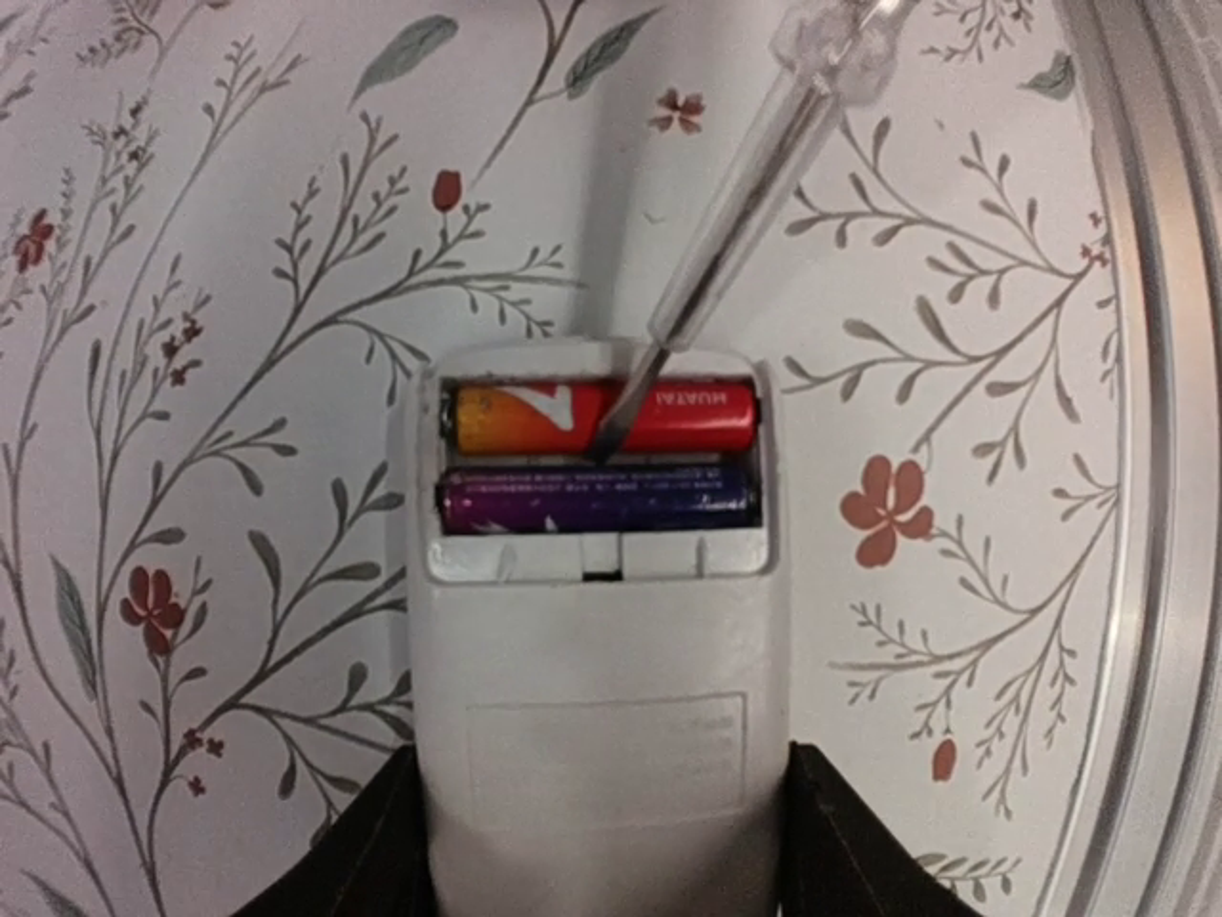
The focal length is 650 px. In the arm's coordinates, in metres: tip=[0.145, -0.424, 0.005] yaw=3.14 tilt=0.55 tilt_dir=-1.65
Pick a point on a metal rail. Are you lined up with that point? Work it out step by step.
Metal rail: at (1163, 459)
Where the gripper would land: (607, 779)
Error right in the picture: about 0.124 m
Error up in the picture: about 0.050 m
Picture right, in the arm's axes = (cos(yaw), sin(yaw)) = (cos(3.14), sin(3.14)) = (-1.000, 0.002)
Picture up, in the arm's axes = (-sin(yaw), cos(yaw)) = (-0.002, -1.000)
Move = error right * picture right + error up * picture up = 0.124 * (-1.000, 0.002) + 0.050 * (-0.002, -1.000) = (-0.124, -0.050) m
Goal = tip + move = (0.145, -0.424) + (-0.124, -0.050) = (0.021, -0.474) m
Length of the move = sqrt((-0.124)^2 + (-0.050)^2) = 0.134 m
Lined up (within 0.02 m)? 0.134 >= 0.02, so no
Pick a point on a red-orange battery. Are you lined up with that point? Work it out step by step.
Red-orange battery: at (596, 409)
Where the gripper would land: (607, 779)
Error right in the picture: about -0.002 m
Error up in the picture: about 0.056 m
Picture right, in the arm's axes = (cos(yaw), sin(yaw)) = (cos(3.14), sin(3.14)) = (-1.000, 0.002)
Picture up, in the arm's axes = (-sin(yaw), cos(yaw)) = (-0.002, -1.000)
Move = error right * picture right + error up * picture up = -0.002 * (-1.000, 0.002) + 0.056 * (-0.002, -1.000) = (0.002, -0.056) m
Goal = tip + move = (0.145, -0.424) + (0.002, -0.056) = (0.147, -0.480) m
Length of the move = sqrt(0.002^2 + (-0.056)^2) = 0.056 m
Lined up (within 0.02 m)? 0.056 >= 0.02, so no
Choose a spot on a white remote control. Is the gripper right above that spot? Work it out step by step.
White remote control: at (602, 686)
Where the gripper would land: (607, 779)
Error right in the picture: about -0.001 m
Error up in the picture: about 0.019 m
Picture right, in the arm's axes = (cos(yaw), sin(yaw)) = (cos(3.14), sin(3.14)) = (-1.000, 0.002)
Picture up, in the arm's axes = (-sin(yaw), cos(yaw)) = (-0.002, -1.000)
Move = error right * picture right + error up * picture up = -0.001 * (-1.000, 0.002) + 0.019 * (-0.002, -1.000) = (0.001, -0.019) m
Goal = tip + move = (0.145, -0.424) + (0.001, -0.019) = (0.146, -0.443) m
Length of the move = sqrt(0.001^2 + (-0.019)^2) = 0.019 m
Lined up (within 0.02 m)? 0.019 < 0.02, so yes
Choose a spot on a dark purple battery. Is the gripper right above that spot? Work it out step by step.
Dark purple battery: at (596, 501)
Where the gripper would land: (607, 779)
Error right in the picture: about -0.002 m
Error up in the picture: about 0.044 m
Picture right, in the arm's axes = (cos(yaw), sin(yaw)) = (cos(3.14), sin(3.14)) = (-1.000, 0.002)
Picture up, in the arm's axes = (-sin(yaw), cos(yaw)) = (-0.002, -1.000)
Move = error right * picture right + error up * picture up = -0.002 * (-1.000, 0.002) + 0.044 * (-0.002, -1.000) = (0.002, -0.044) m
Goal = tip + move = (0.145, -0.424) + (0.002, -0.044) = (0.147, -0.468) m
Length of the move = sqrt(0.002^2 + (-0.044)^2) = 0.044 m
Lined up (within 0.02 m)? 0.044 >= 0.02, so no
